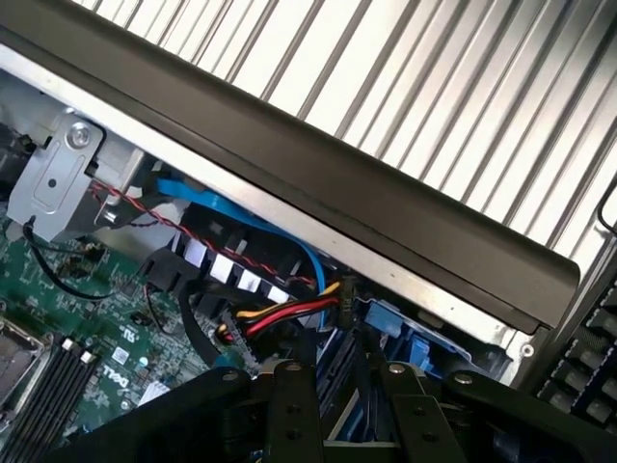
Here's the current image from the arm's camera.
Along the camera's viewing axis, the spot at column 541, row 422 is 3.2 inches out.
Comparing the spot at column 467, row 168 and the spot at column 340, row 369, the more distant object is the spot at column 467, row 168.
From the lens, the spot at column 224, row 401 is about 3.6 inches away.
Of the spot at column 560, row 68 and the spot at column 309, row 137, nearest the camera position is the spot at column 309, row 137.
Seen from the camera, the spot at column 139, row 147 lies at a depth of 7.1 inches.
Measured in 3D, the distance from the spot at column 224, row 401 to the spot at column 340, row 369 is 3.9 inches.
